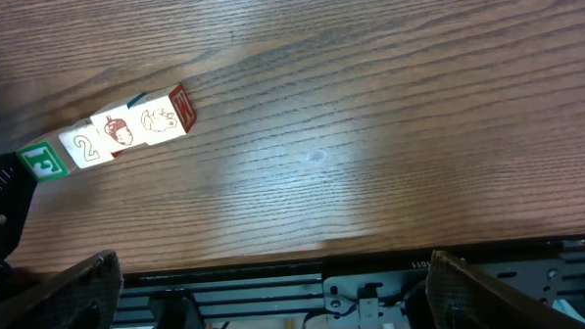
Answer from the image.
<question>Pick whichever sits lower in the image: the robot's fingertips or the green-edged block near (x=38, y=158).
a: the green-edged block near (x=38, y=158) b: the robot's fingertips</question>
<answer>b: the robot's fingertips</answer>
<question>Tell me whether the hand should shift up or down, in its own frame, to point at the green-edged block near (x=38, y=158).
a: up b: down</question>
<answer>b: down</answer>
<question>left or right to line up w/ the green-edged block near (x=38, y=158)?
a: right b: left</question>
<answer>b: left</answer>
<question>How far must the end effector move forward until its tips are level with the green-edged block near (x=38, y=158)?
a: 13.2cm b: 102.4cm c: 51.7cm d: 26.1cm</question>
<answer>a: 13.2cm</answer>
